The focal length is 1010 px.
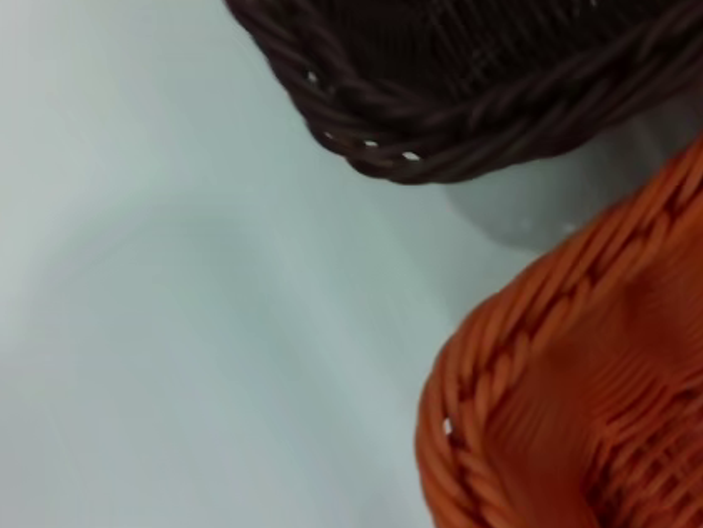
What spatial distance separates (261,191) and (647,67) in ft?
0.462

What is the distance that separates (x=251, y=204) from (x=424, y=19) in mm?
78

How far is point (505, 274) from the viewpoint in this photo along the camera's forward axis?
0.295 meters

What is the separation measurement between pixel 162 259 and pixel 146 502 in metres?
0.072

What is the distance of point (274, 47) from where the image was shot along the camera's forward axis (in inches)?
8.90

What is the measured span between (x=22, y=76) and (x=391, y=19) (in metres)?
0.125

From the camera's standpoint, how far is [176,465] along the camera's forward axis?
296 millimetres

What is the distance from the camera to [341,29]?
0.769 ft

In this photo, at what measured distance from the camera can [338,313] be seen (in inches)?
11.81

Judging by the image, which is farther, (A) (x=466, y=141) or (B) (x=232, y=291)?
(B) (x=232, y=291)

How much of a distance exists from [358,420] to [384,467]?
0.015m

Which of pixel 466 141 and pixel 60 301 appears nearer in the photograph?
pixel 466 141

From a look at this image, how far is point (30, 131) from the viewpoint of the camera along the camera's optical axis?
329 mm

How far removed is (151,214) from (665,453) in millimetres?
167

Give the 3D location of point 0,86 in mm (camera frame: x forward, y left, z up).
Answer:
(335, 114, 58)

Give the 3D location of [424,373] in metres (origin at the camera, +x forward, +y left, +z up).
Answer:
(0.291, -0.021, -0.032)

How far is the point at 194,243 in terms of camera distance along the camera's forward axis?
1.024 feet

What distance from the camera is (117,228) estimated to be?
317 millimetres

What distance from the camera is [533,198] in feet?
0.982

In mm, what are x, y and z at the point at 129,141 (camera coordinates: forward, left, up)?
(324, 70, 39)
